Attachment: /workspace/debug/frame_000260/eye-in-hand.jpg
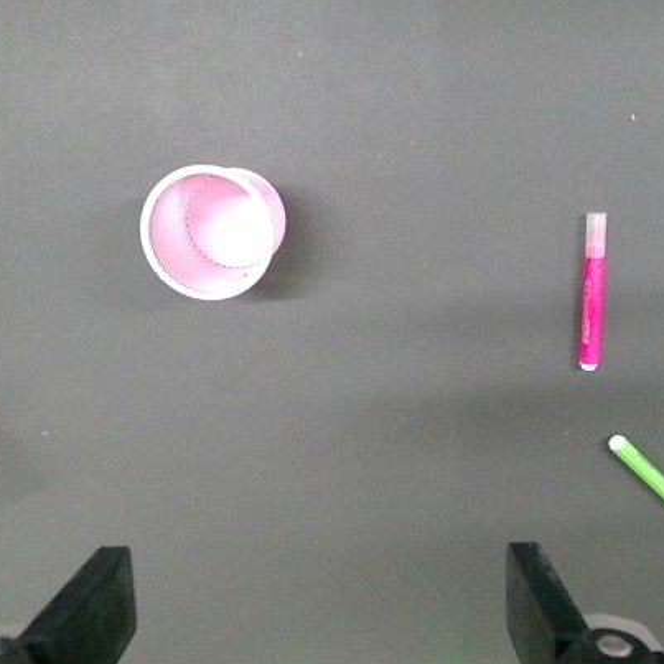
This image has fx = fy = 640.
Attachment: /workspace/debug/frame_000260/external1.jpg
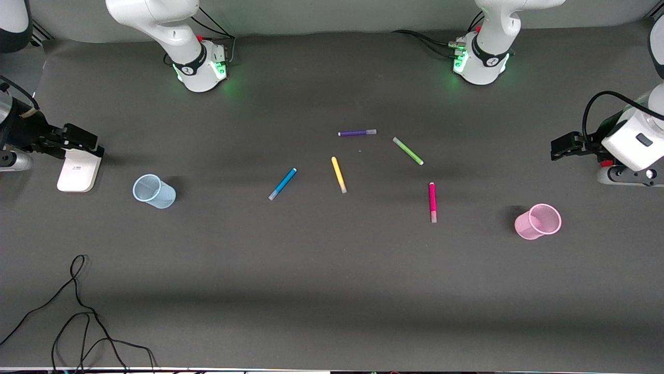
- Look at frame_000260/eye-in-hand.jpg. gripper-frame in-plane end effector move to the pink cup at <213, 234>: left: 0.112 meters and up: 0.120 meters
